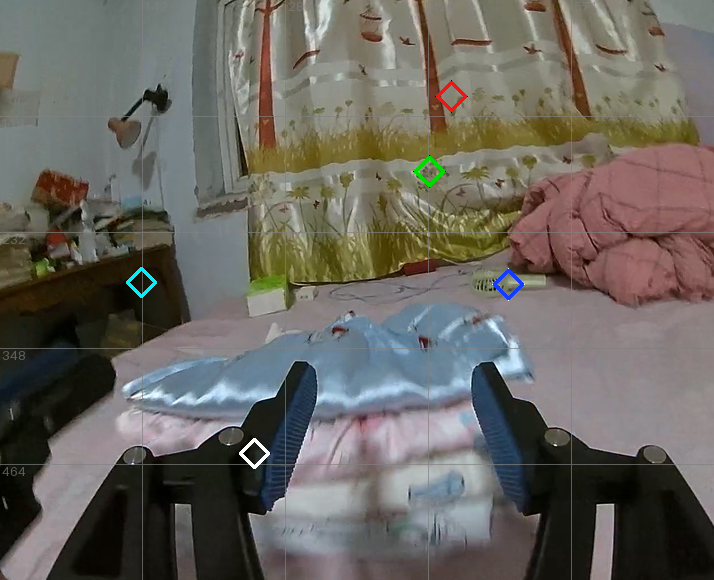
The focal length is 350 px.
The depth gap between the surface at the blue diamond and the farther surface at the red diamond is 14 cm.
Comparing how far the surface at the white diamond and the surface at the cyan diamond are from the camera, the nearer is the surface at the white diamond.
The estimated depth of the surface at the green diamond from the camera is 90 cm.
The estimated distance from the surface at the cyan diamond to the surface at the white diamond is 143 cm.
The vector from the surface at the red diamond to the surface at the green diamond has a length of 23 cm.
